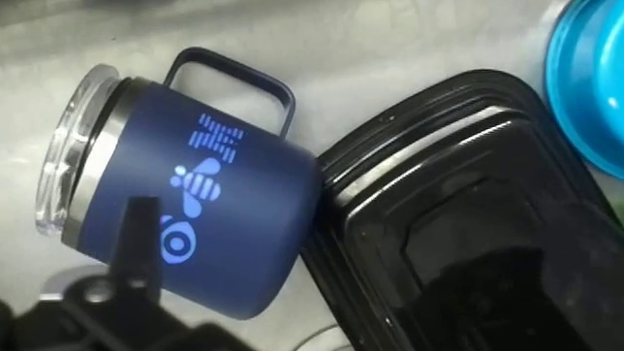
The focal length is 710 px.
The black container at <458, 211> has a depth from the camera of 353 millimeters.
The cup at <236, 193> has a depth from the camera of 304 millimeters.
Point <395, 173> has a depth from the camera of 352 millimeters.
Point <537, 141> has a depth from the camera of 352 millimeters.
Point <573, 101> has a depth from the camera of 374 millimeters.
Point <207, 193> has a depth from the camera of 301 millimeters.
